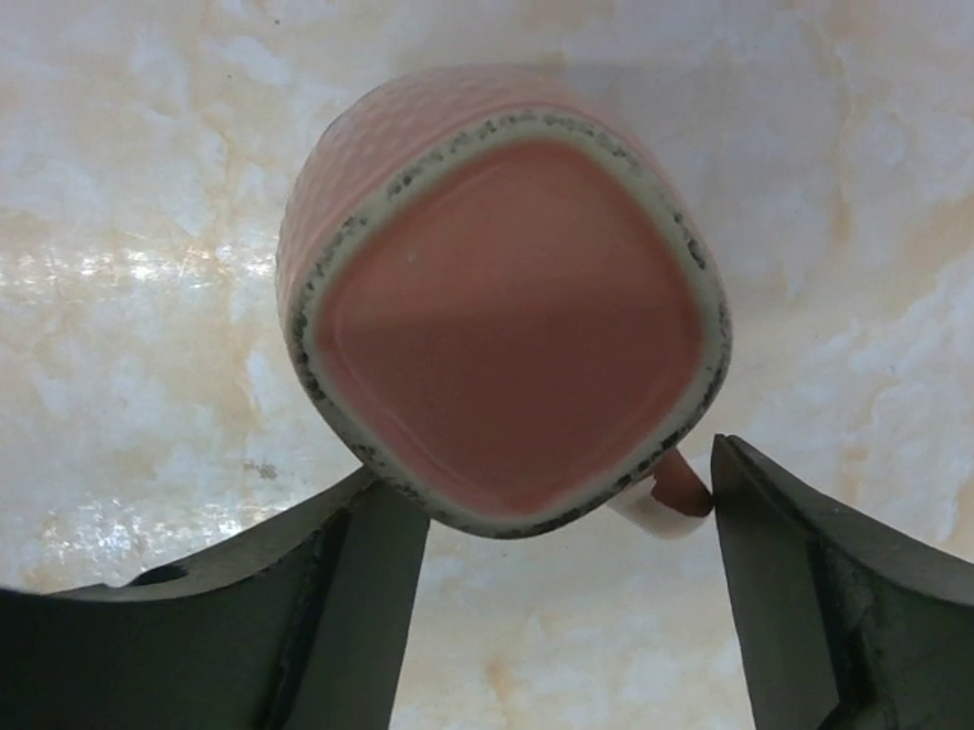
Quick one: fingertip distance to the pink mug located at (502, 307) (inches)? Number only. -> 3.0
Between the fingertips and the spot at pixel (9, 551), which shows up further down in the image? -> the spot at pixel (9, 551)
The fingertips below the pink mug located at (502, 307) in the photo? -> yes
